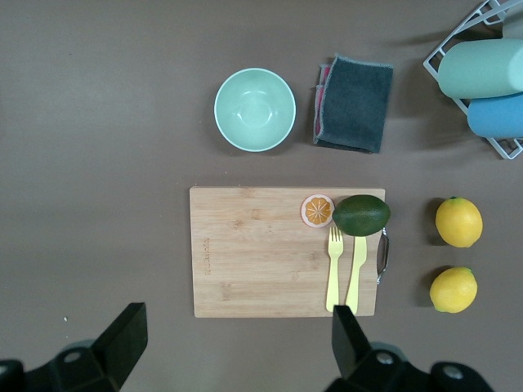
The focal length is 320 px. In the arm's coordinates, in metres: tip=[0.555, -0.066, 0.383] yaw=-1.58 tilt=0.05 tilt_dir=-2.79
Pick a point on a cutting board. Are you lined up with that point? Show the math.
Cutting board: at (269, 250)
Where the gripper would land: (250, 196)
Offset right in the image ≈ 0.030 m
Offset up in the image ≈ -0.097 m
Image right, in the arm's axes = (cos(yaw), sin(yaw)) = (cos(-1.58), sin(-1.58)) = (-0.009, -1.000)
Image up, in the arm's axes = (-sin(yaw), cos(yaw)) = (1.000, -0.009)
Move = offset right · image right + offset up · image up = 0.030 · (-0.009, -1.000) + (-0.097) · (1.000, -0.009) = (-0.097, -0.029) m
Target = tip + move = (0.555, -0.066) + (-0.097, -0.029) = (0.458, -0.095) m
Length of the move = √((-0.097)² + (-0.029)²) = 0.101 m
Lined up (within 0.02 m)? 0.101 ≥ 0.02, so no
